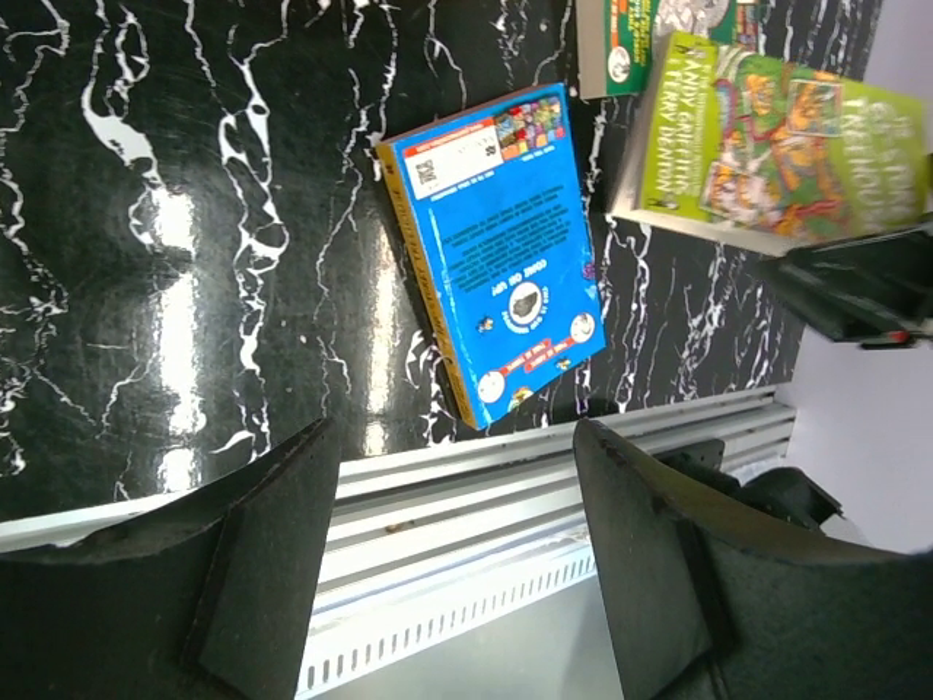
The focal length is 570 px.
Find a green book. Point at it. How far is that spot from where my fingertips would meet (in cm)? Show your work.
Where the fingertips would meet: pixel (461, 429), depth ≈ 14.9 cm
Green book: pixel (763, 153), depth ≈ 38.9 cm
Forward = object depth − fingertip depth = 38.9 − 14.9 = 24.0 cm
Right of the fingertips ≈ 20.5 cm
Down from the fingertips ≈ -15.8 cm
Distance = √(forward² + right² + down²) = √(24.0² + 20.5² + (-15.8)²) = 35.3 cm
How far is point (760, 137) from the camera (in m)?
0.390
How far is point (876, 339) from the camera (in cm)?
36.2
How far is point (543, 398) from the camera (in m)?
0.463
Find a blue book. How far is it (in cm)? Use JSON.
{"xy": [481, 181], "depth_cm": 34.6}
